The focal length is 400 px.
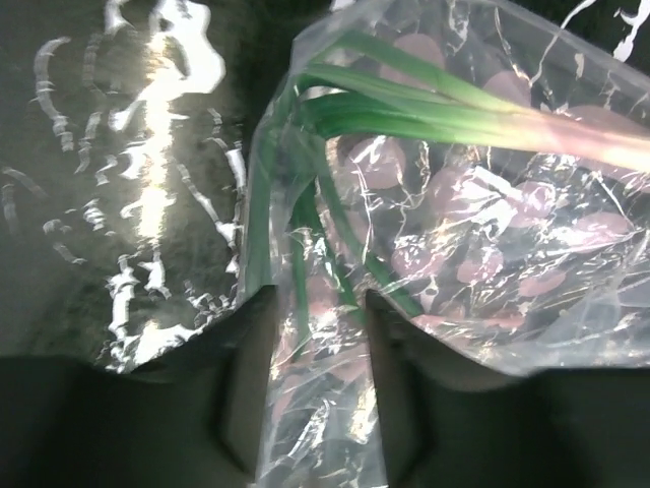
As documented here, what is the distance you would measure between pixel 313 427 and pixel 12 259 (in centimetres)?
19.8

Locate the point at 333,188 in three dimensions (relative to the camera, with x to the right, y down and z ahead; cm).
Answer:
(0.3, -2.6, 17.8)

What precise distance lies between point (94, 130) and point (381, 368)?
13.8cm

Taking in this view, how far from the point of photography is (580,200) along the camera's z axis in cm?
20.1

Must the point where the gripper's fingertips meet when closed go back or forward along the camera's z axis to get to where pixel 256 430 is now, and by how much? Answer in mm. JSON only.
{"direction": "back", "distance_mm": 44}

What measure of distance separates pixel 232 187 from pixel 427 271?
0.360 feet

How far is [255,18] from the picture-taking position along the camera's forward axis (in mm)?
142

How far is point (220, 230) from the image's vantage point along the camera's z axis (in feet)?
0.598

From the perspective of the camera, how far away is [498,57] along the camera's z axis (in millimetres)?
164

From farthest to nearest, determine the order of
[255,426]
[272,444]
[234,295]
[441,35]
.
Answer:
[272,444], [234,295], [441,35], [255,426]

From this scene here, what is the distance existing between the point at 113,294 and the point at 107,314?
13 mm

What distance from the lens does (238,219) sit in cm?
18.1

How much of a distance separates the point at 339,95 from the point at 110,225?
113 millimetres

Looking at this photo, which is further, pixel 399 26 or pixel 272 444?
pixel 272 444

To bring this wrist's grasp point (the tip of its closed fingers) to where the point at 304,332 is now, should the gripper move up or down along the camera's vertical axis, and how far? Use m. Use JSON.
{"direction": "down", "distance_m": 0.028}

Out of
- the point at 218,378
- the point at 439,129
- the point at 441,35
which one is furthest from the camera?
the point at 441,35

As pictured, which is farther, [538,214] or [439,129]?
[538,214]

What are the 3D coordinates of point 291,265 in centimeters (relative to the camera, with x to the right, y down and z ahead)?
(-1.7, 0.9, 19.4)

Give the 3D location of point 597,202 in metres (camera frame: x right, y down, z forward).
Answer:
(0.141, -0.023, 0.204)

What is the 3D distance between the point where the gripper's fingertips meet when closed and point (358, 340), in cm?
9.1

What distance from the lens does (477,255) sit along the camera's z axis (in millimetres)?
211

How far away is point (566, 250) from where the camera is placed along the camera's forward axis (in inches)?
8.53

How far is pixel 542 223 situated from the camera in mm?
206

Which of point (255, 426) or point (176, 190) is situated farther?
point (176, 190)

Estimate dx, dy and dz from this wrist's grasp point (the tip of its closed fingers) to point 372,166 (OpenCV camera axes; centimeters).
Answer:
(2.2, -5.6, 2.7)

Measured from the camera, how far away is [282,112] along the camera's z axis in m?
0.156
